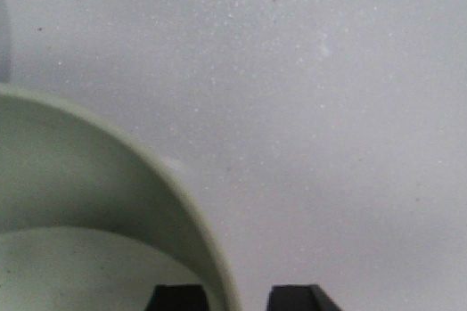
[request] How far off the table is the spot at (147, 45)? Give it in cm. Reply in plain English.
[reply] Its height is 0.0 cm.
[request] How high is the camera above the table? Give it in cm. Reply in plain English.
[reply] The camera is at 15.6 cm.
